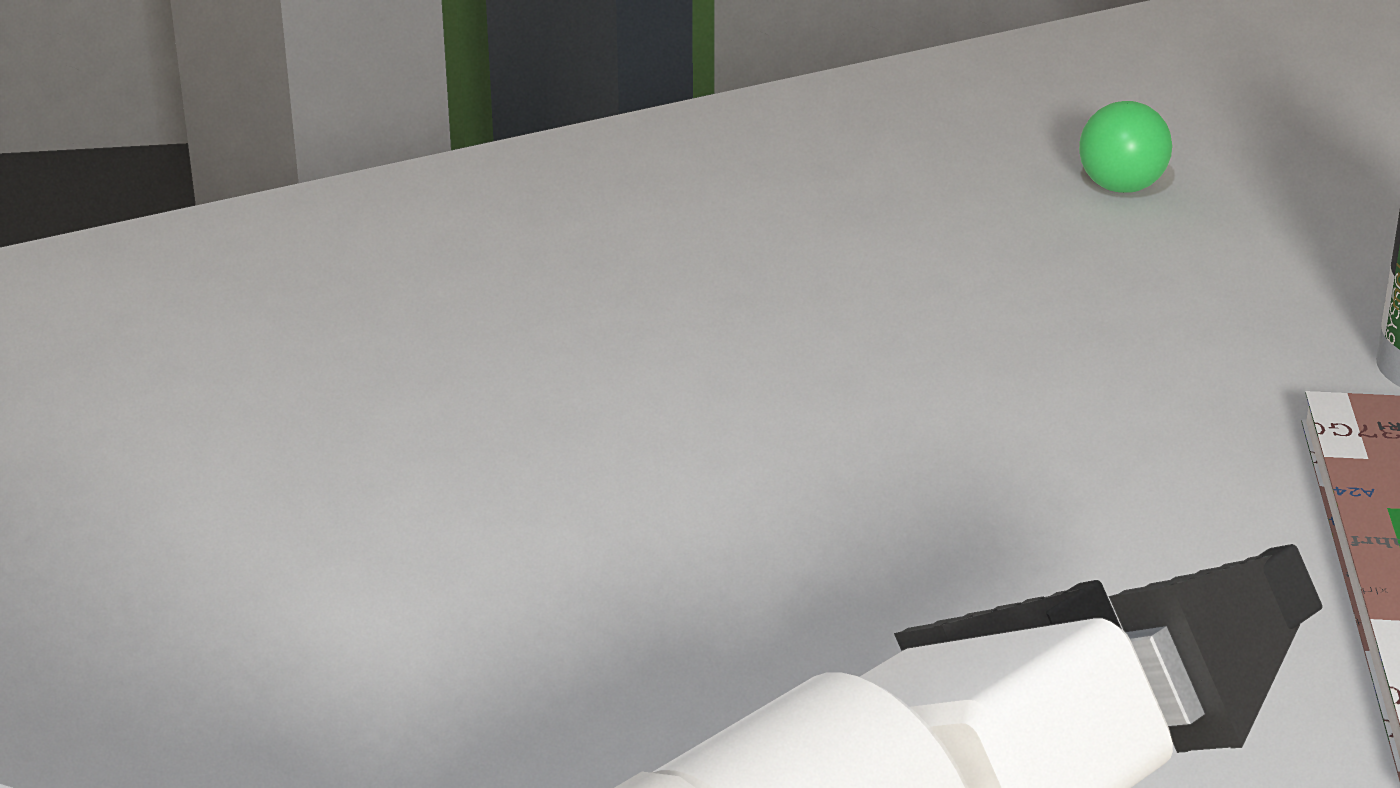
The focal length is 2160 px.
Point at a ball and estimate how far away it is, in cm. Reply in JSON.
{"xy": [1125, 146], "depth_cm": 99.3}
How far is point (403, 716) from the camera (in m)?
0.660
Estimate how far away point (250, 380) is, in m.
0.856
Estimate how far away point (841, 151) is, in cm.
106.9
